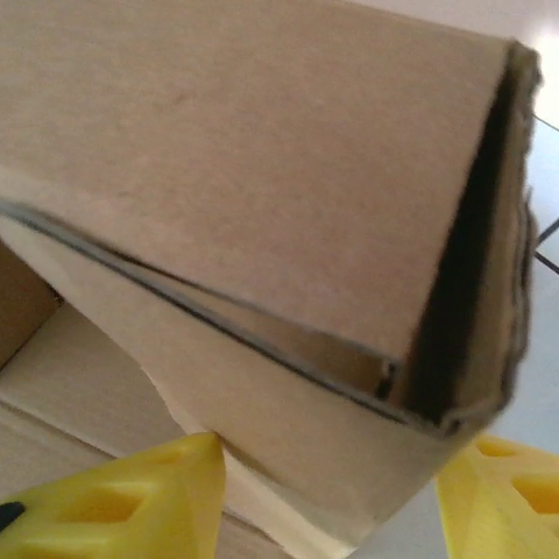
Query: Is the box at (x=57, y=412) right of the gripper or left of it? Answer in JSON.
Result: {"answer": "left"}
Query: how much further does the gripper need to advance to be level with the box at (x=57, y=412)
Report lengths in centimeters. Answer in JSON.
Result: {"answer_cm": 7.0}
